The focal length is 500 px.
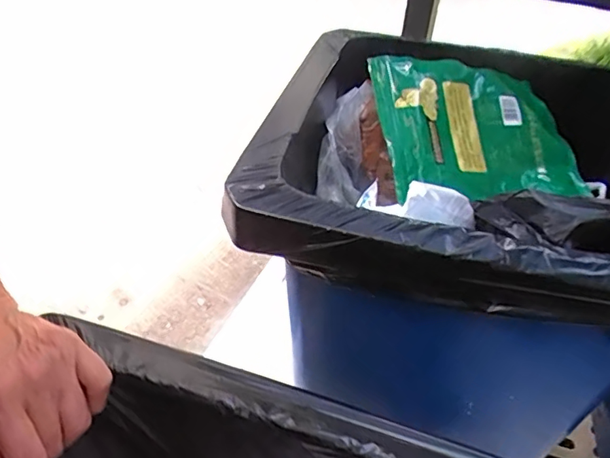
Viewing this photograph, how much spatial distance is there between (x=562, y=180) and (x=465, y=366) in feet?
0.879

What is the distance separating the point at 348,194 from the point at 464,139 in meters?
0.169

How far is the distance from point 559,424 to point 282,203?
40.1 cm

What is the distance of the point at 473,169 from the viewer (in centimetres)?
63.4

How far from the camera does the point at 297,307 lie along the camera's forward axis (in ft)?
2.203

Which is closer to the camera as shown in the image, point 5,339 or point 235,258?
point 5,339

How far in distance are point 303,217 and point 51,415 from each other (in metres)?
0.246

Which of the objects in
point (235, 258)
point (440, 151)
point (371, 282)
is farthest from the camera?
point (235, 258)

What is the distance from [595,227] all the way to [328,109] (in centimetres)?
36.4

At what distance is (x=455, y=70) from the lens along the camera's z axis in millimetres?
671

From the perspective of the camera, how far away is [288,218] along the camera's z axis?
0.459 m

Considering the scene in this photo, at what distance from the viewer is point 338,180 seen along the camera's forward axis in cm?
61.6

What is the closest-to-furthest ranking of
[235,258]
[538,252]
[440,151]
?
[538,252] → [440,151] → [235,258]

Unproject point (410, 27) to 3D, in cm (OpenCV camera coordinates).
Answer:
(29.5, -56.7, 141.5)

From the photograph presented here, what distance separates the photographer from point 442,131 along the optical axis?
25.22 inches

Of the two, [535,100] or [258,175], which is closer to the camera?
[258,175]

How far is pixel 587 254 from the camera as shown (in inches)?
16.69

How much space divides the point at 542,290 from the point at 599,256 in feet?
0.178

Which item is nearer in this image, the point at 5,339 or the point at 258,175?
the point at 5,339

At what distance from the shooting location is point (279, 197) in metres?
0.471

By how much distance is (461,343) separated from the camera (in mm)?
601

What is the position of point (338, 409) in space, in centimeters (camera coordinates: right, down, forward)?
(2.1, 11.1, 31.2)

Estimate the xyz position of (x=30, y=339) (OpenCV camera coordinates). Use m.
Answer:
(-0.167, 0.067, 0.307)
